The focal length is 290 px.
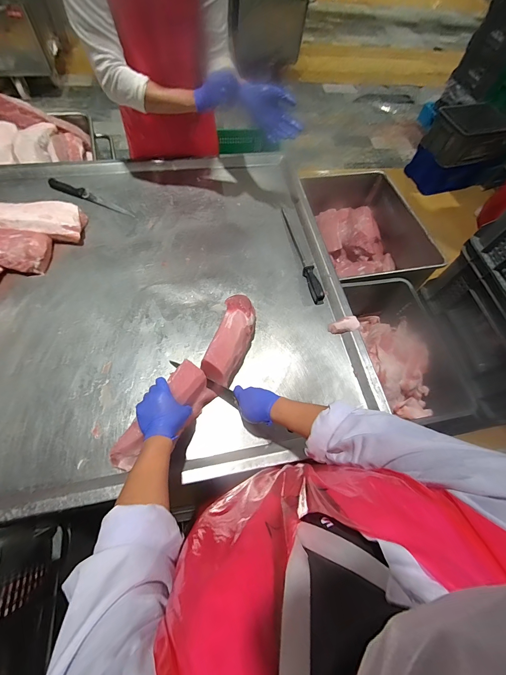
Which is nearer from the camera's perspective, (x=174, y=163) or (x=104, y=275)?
(x=104, y=275)

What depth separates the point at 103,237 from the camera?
96.6 centimetres

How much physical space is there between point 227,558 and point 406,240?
1541mm

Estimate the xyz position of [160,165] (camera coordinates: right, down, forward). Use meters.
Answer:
(-0.351, -0.653, 1.116)

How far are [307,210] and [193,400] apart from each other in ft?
2.54

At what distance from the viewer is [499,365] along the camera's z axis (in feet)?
2.72

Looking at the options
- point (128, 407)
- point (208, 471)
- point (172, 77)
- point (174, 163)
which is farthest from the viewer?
point (174, 163)

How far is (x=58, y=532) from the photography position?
657mm

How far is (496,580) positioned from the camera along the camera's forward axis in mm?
188

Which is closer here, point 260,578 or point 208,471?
point 260,578

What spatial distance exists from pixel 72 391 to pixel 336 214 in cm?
147.1

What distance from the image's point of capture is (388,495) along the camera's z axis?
0.28m

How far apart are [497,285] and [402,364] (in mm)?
363

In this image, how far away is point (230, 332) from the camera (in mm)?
738

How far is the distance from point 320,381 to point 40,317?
795 mm

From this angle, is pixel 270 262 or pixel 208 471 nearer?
pixel 208 471

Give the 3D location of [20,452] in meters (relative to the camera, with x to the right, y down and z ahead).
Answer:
(-0.522, 0.258, 0.659)

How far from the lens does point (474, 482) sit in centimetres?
26.2

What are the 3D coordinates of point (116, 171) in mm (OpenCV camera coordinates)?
(-508, -618, 1097)

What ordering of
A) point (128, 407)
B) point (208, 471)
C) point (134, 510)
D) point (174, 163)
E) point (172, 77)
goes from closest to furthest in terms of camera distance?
point (134, 510), point (208, 471), point (128, 407), point (172, 77), point (174, 163)

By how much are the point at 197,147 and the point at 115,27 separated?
0.39 meters

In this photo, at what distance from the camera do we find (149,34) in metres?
0.82

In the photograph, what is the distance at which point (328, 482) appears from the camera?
0.35m
